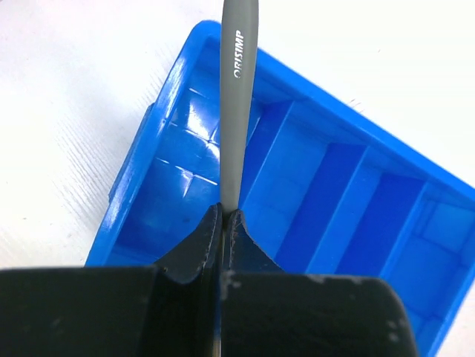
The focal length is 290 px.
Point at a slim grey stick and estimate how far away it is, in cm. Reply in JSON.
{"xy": [240, 24], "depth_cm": 11.2}
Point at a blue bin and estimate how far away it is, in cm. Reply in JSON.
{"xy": [340, 200], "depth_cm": 25.9}
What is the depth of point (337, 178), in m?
0.275
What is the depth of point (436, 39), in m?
0.335
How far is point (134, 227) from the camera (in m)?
0.270
